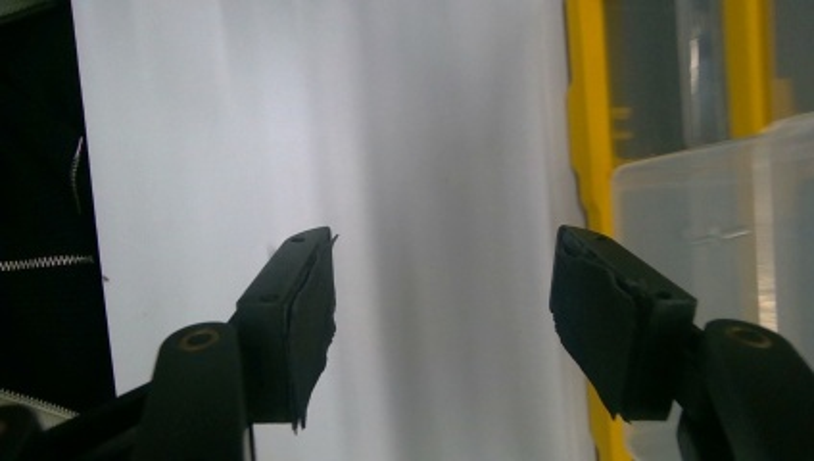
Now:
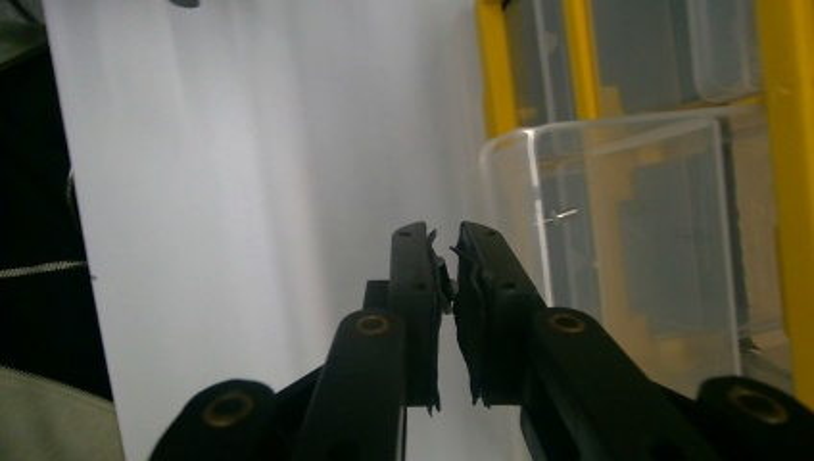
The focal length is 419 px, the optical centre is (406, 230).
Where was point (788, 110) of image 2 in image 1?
out of view
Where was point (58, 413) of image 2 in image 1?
hidden
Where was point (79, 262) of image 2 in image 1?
[85, 257]
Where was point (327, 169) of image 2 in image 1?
[389, 165]
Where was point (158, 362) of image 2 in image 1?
hidden
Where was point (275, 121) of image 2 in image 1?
[333, 105]
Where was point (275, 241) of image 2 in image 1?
hidden
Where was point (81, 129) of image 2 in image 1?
[101, 98]
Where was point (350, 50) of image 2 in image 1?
[422, 29]
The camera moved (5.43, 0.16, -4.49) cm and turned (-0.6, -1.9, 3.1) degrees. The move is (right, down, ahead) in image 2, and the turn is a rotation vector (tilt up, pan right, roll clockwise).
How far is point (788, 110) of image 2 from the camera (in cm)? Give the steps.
Match in image 1: out of view, so can't triangulate
Depth ≈ 12.4 cm
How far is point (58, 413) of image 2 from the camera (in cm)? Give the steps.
Match in image 1: hidden, so can't triangulate
Depth ≈ 29.8 cm
